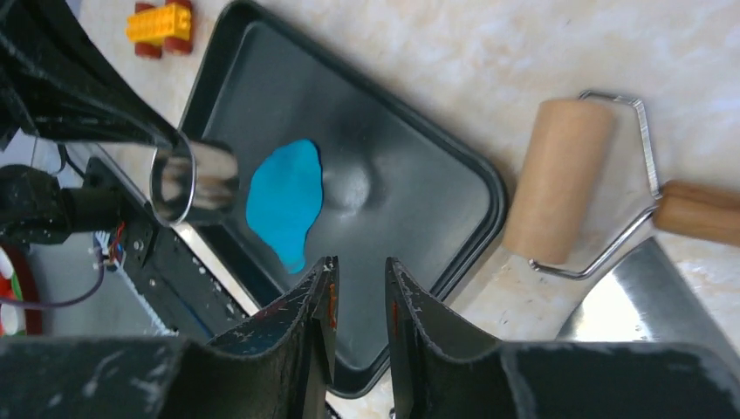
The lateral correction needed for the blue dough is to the left.
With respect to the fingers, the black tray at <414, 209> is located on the right.
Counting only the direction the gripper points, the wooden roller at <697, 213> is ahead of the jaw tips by 4.0 centimetres.
